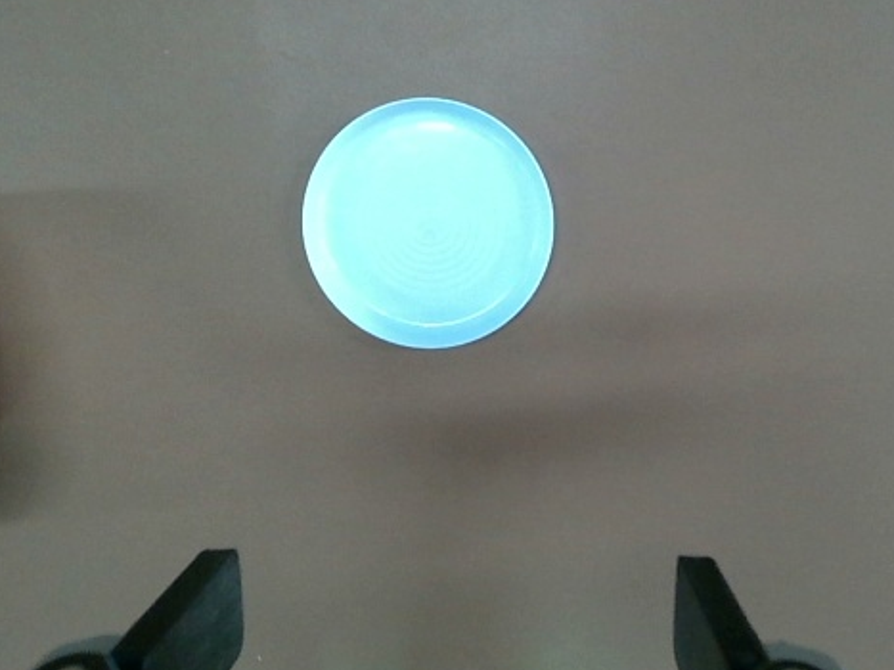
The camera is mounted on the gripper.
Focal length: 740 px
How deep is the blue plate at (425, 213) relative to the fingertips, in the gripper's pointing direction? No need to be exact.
Depth-wise, along the approach, the blue plate at (425, 213) lies in front of the fingers by 41 cm.
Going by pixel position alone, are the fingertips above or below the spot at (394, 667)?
The fingertips appear above the spot at (394, 667) in the image.
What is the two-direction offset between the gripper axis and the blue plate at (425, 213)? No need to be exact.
The alignment correction needed for the blue plate at (425, 213) in the end effector's frame is 5 cm to the left and 8 cm up.
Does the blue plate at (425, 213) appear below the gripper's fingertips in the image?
No.
